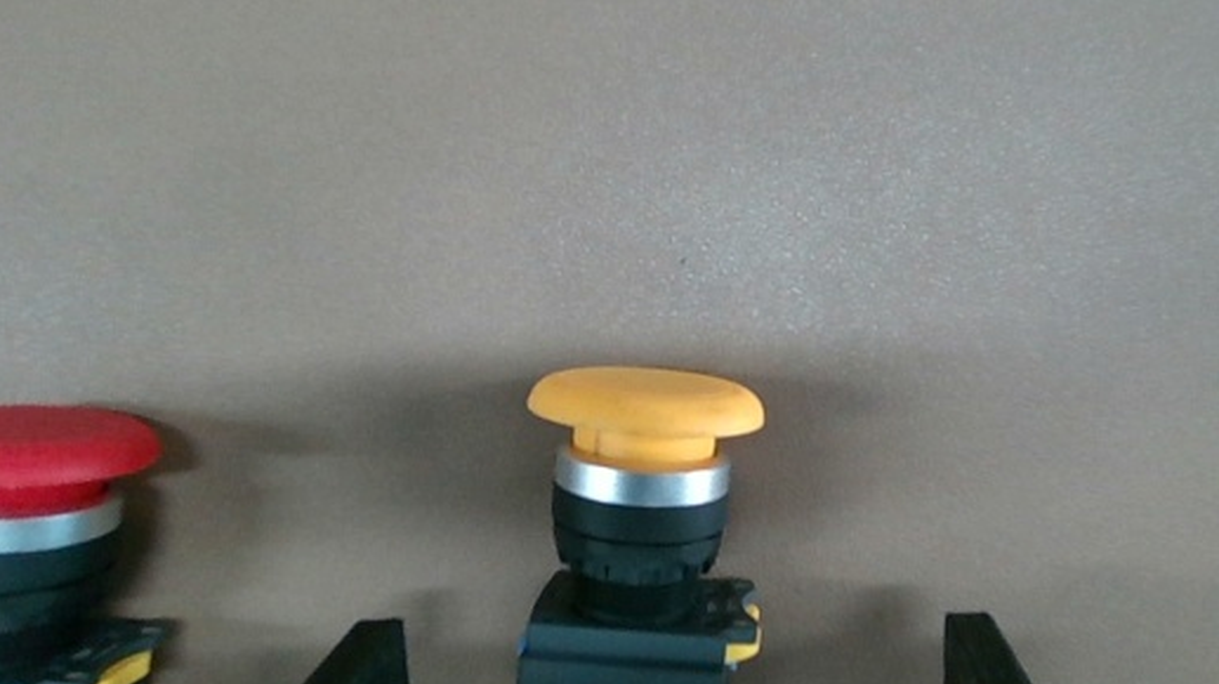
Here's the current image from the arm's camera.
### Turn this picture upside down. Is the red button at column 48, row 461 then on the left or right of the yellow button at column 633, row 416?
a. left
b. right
b

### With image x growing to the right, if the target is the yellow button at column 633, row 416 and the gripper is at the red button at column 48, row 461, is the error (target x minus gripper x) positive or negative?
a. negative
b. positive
b

